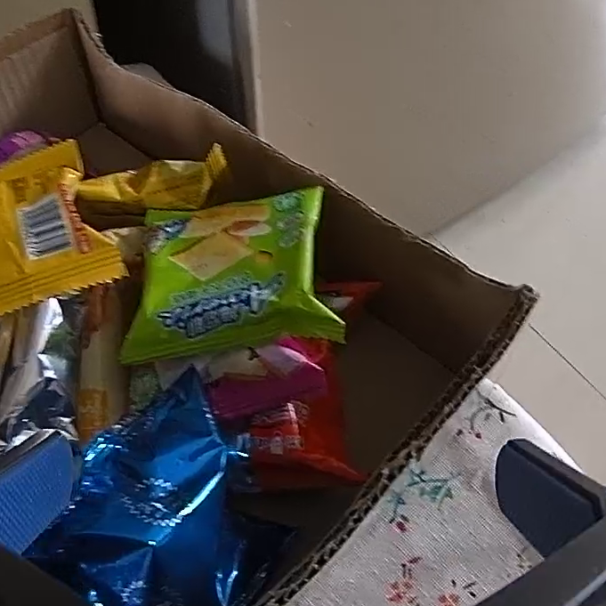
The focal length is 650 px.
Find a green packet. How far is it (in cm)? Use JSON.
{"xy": [227, 270], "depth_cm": 21.9}
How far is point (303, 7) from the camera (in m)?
0.39
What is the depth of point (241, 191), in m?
0.30
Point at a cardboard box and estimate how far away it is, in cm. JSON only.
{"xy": [440, 323], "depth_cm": 25.5}
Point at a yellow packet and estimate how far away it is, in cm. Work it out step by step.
Pixel: (163, 182)
Opposite edges: (92, 207), (223, 172)
Apparent size = √((223 - 92)² + (207 - 172)²) = 136 px
Physical size ≈ 5.7 cm
Depth = focal length × physical size / apparent size = 650 × 5.7 / 136 = 27.2 cm
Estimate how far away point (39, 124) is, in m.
0.35
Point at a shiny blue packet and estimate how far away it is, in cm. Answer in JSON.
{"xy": [149, 544], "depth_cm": 16.3}
